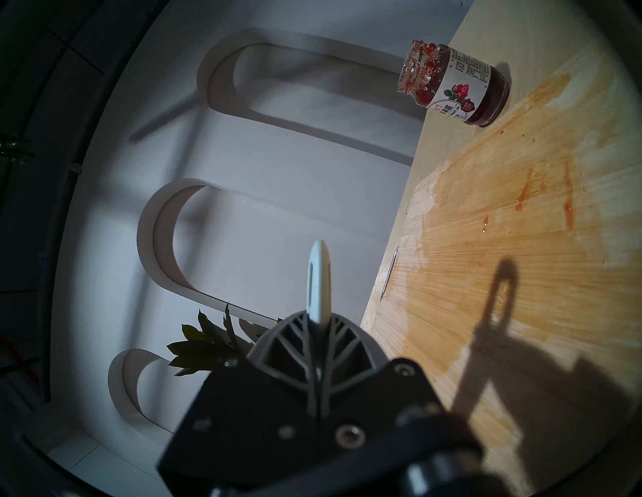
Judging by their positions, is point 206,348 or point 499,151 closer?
point 499,151

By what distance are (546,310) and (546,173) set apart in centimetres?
6.6

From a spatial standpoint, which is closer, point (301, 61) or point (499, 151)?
point (499, 151)

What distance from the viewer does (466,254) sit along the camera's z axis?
0.513 feet

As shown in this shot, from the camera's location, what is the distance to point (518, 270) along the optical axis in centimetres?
10.4

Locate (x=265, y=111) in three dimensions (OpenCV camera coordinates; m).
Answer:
(-0.404, -1.059, 1.806)

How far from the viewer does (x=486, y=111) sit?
18.5 centimetres

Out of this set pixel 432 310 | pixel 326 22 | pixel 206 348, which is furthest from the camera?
pixel 326 22

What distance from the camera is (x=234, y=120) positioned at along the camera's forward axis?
1.62 meters

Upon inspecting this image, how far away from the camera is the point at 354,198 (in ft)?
5.14

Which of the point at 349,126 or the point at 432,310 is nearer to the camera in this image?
the point at 432,310

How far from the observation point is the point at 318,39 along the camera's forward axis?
1627 millimetres

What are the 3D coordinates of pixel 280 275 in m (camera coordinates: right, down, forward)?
(-0.269, 0.197, 1.771)

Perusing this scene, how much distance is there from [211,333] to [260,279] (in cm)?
52.3

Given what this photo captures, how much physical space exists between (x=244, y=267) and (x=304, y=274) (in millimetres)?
445

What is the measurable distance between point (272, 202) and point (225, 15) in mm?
1701

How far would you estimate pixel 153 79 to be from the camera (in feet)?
5.46

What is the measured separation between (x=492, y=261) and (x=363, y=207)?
4.837 feet

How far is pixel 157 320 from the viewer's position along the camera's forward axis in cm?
160.8

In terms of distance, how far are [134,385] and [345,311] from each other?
1914 mm

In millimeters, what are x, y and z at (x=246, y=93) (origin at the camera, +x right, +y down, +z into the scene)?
(-567, -1237, 1818)

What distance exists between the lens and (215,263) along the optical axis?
1.80 metres

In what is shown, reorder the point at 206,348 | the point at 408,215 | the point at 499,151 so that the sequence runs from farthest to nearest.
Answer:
the point at 206,348, the point at 408,215, the point at 499,151
